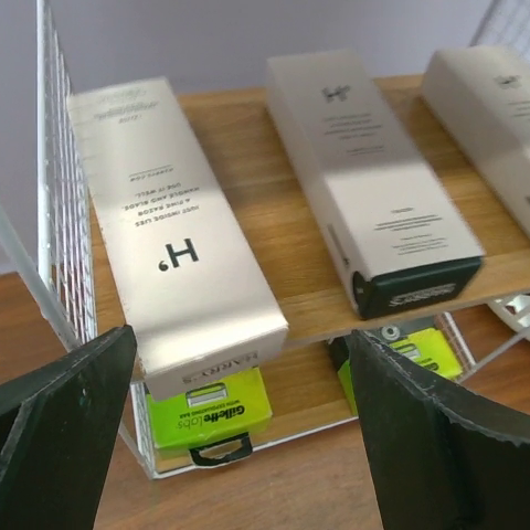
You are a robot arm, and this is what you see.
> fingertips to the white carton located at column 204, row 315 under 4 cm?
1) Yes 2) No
1
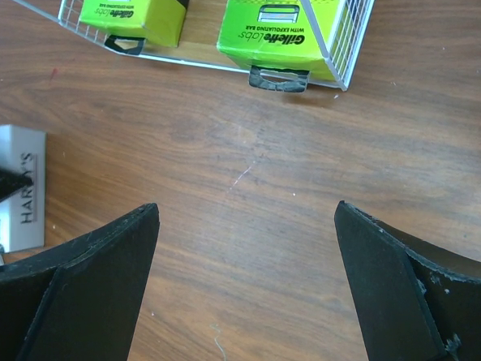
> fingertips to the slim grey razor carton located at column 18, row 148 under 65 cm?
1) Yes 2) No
1
